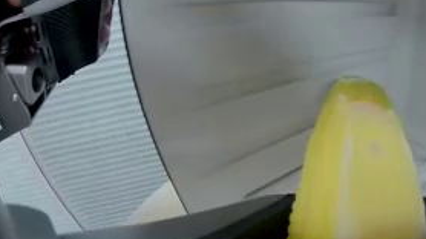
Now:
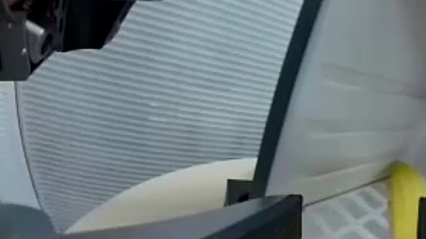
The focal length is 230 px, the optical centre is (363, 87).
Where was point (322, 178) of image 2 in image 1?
[248, 159]
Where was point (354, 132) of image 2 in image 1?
[267, 88]
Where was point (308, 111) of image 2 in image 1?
[158, 81]
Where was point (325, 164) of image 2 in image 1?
[240, 142]
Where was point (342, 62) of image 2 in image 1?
out of view
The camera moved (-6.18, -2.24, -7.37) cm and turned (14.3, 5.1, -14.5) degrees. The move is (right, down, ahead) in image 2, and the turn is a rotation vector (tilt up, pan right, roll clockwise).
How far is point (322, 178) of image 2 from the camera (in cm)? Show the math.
Same point in image 1: (248, 159)
Lens distortion: too large to triangulate
Estimated depth ≈ 18.7 cm
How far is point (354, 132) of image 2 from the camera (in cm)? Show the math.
Same point in image 1: (267, 88)
Lens distortion: small
With the camera's turn undone = (267, 88) rotated by (-14.3, -5.1, 14.5) degrees = (235, 119)
Disparity in x = 235 − 354 = -119 px
Pixels from centre = 235 − 363 = -128 px
Depth = (focal length × move right − pixels from centre × move ahead) / disparity = (230 × (-6.18) − (-128) × (-7.37)) / (-119) = (-1421.4 − 943.36) / (-119) = -2364.76 / (-119) = 19.9 cm
